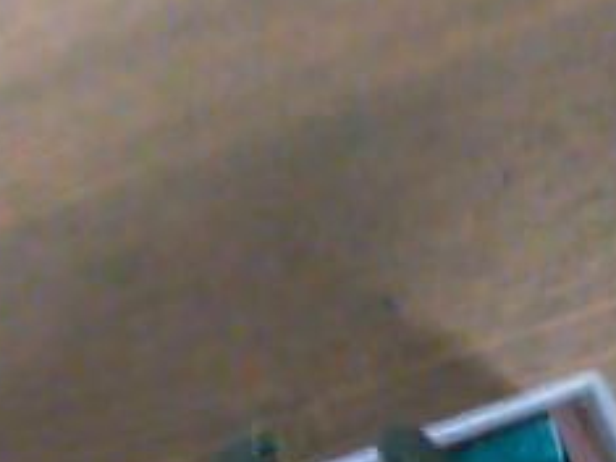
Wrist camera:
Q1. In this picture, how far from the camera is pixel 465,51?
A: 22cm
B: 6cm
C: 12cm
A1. A: 22cm

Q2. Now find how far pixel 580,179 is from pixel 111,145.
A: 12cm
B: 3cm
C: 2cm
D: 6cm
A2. A: 12cm

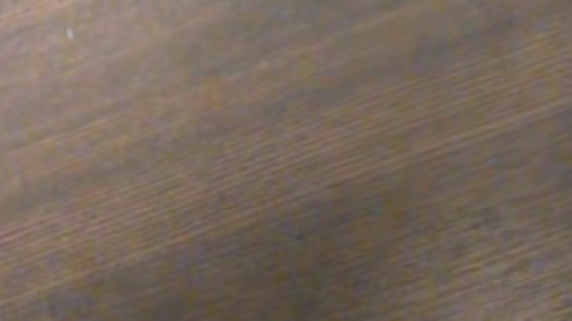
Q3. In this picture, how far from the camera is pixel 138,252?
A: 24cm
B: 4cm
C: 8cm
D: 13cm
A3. A: 24cm

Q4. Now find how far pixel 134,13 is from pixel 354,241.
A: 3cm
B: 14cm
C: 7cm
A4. B: 14cm

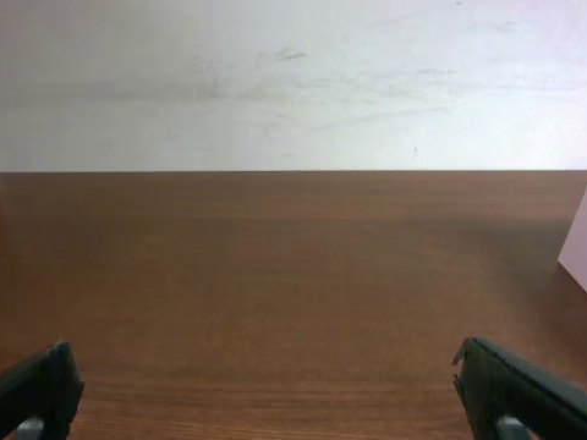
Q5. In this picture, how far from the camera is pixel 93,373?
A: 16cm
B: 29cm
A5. B: 29cm

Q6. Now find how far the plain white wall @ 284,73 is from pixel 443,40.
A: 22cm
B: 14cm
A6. A: 22cm

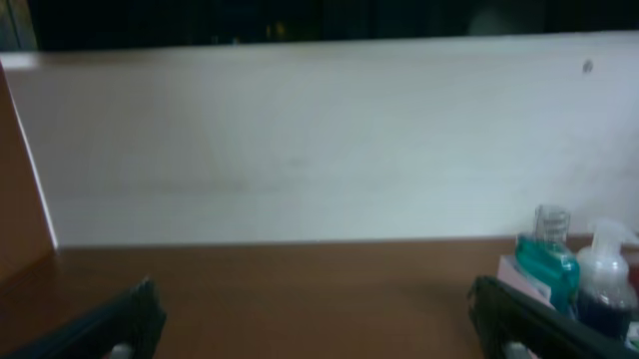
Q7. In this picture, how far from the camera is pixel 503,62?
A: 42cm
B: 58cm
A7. B: 58cm

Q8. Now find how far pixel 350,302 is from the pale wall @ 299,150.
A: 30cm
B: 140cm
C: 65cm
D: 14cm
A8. A: 30cm

